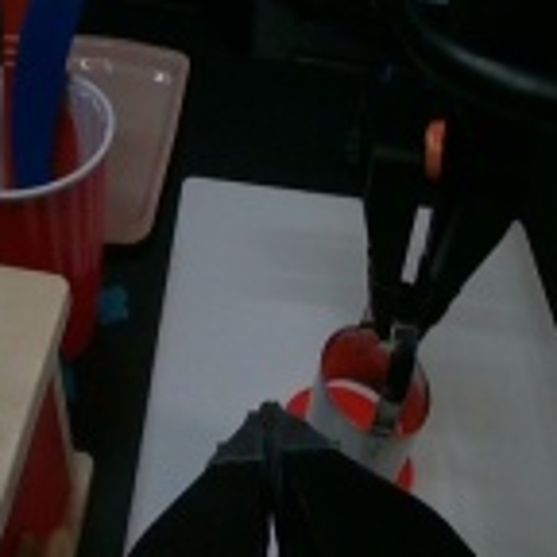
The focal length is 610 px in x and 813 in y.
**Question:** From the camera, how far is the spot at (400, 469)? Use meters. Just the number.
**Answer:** 0.305

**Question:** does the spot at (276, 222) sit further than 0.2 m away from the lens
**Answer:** Yes.

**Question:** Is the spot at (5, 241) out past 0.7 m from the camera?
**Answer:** No.

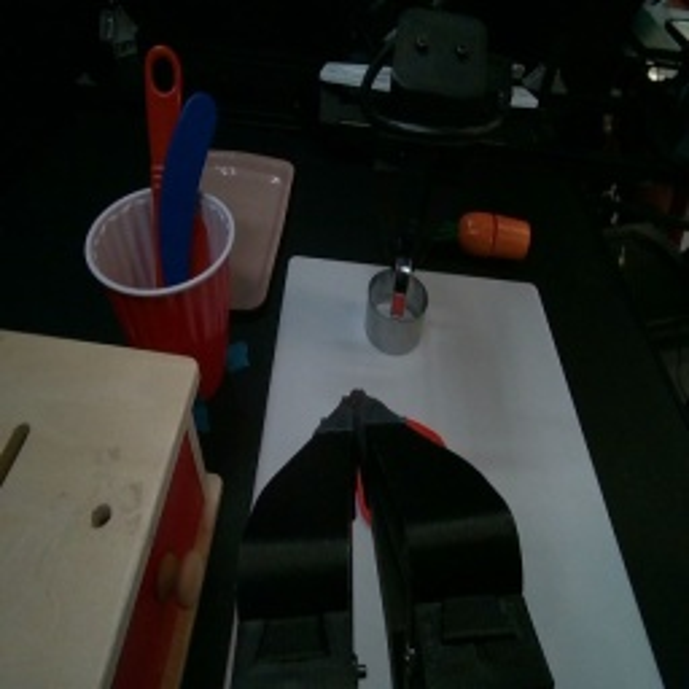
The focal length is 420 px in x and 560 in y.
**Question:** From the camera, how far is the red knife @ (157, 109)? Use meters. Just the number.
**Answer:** 0.314

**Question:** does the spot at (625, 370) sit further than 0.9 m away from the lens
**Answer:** No.

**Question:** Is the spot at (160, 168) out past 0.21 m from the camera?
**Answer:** Yes.

